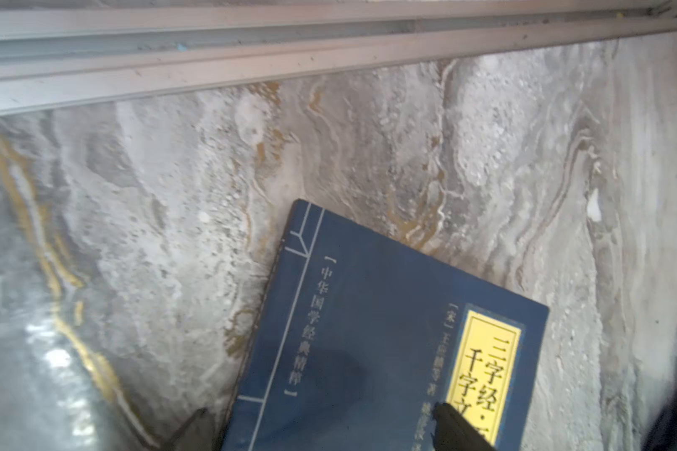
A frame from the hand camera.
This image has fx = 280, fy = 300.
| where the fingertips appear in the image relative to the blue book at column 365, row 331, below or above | below |
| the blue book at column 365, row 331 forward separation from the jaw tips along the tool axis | 0.02 meters |
